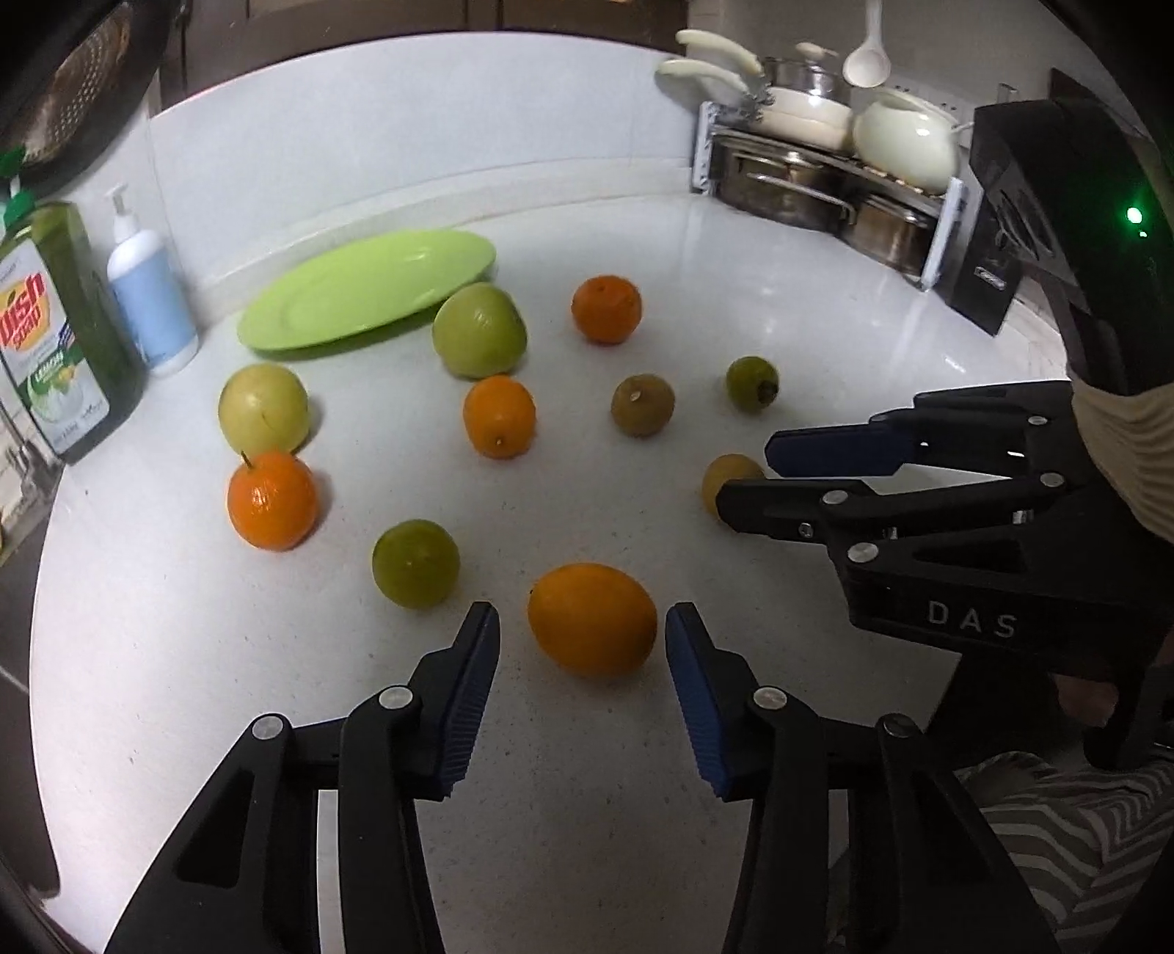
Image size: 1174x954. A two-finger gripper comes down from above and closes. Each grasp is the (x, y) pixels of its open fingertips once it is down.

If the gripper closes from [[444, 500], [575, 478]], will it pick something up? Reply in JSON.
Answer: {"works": false, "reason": "misses"}

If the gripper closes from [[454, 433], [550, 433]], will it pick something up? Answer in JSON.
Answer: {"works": true}

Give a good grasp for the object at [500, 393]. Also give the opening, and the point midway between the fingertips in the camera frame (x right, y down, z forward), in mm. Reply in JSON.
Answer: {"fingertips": [[442, 443], [560, 426]], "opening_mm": 52, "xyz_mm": [-34, -28, 191]}

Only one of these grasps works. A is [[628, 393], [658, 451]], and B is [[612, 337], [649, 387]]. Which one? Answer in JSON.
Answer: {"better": "A", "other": "misses"}

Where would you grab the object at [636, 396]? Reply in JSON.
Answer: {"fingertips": [[578, 403], [706, 438]]}

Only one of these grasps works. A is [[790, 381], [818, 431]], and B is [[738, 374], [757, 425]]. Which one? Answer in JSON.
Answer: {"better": "B", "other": "misses"}

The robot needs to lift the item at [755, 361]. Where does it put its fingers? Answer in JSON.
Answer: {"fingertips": [[696, 394], [795, 402]]}

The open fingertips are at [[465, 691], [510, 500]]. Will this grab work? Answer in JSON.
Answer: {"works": false, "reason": "misses"}

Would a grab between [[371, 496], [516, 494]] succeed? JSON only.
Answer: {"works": false, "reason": "misses"}

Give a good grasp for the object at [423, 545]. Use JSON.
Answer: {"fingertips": [[357, 611], [486, 542]]}

